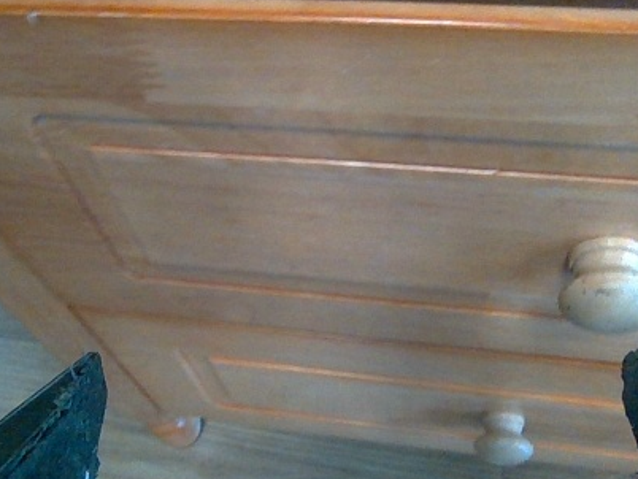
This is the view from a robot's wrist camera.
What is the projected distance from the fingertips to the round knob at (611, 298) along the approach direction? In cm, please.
Looks like 4 cm.
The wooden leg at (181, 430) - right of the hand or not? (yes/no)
No
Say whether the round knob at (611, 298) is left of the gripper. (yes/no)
No
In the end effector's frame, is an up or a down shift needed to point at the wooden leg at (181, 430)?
Move the gripper down.
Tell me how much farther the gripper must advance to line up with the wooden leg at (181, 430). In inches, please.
Roughly 9 in.
